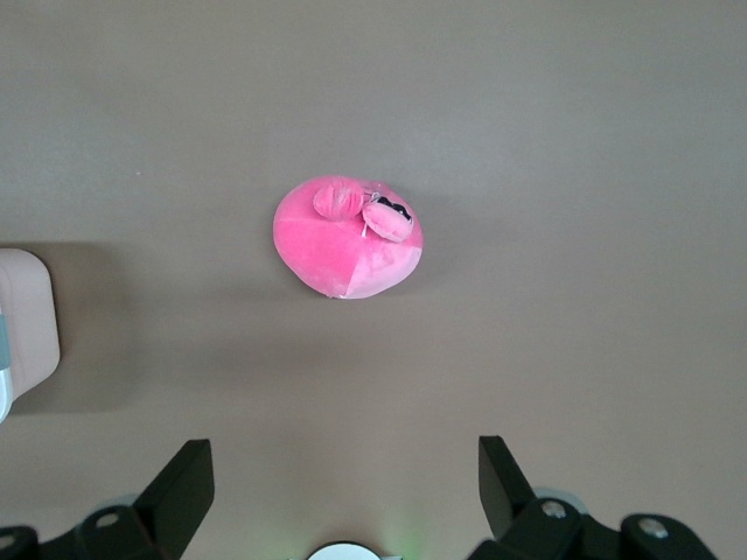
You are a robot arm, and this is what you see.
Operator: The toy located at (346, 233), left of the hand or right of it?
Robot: It's left for the toy located at (346, 233).
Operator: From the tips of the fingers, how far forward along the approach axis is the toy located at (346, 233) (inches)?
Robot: Approximately 13.5 inches.
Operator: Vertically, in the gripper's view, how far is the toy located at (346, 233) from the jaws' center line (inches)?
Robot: Moving 2.9 inches up aligns it.
